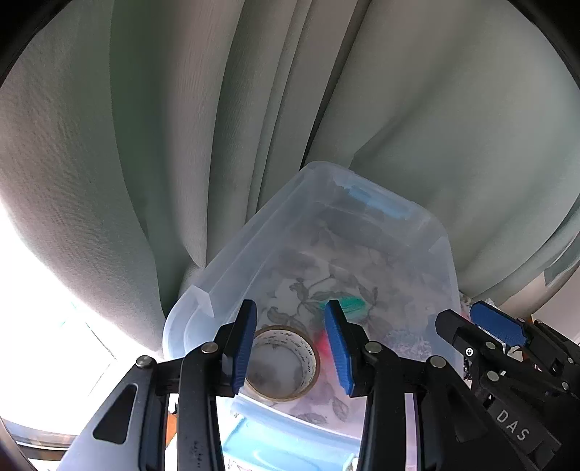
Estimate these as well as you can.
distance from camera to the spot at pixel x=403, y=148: 26.2 centimetres.
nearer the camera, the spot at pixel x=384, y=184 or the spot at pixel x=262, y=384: The spot at pixel x=262, y=384.
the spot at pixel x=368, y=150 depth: 28.6 centimetres.
